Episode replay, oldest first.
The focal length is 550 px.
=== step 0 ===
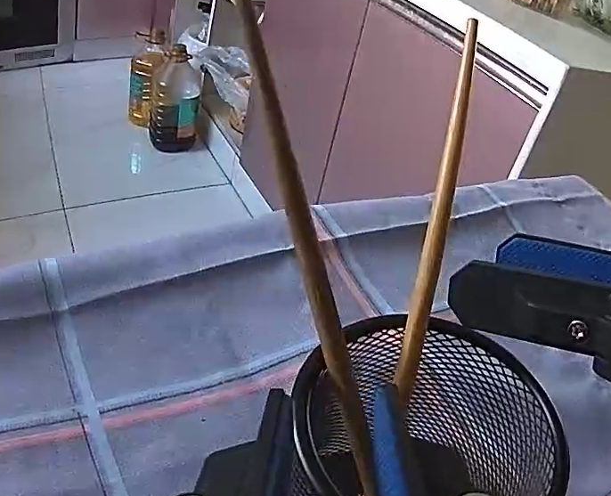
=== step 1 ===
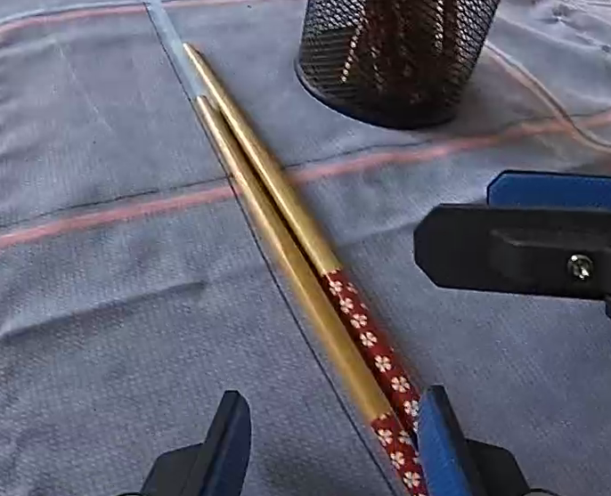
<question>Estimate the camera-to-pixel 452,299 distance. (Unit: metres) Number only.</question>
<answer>0.16</answer>
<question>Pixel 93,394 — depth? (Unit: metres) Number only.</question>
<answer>0.13</answer>
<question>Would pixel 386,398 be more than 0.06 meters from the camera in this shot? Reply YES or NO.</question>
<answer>YES</answer>
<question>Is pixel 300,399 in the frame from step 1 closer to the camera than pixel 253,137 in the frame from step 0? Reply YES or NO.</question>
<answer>YES</answer>
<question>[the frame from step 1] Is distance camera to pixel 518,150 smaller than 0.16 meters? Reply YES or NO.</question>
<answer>NO</answer>
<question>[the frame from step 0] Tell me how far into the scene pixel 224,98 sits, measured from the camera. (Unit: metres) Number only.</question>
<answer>1.58</answer>
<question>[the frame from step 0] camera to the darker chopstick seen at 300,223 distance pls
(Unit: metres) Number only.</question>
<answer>0.15</answer>
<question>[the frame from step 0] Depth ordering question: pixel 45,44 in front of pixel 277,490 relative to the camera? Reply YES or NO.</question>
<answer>NO</answer>
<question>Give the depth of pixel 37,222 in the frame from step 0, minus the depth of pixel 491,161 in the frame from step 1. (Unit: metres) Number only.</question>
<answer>1.14</answer>
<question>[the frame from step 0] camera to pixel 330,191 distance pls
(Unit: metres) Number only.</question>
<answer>1.11</answer>
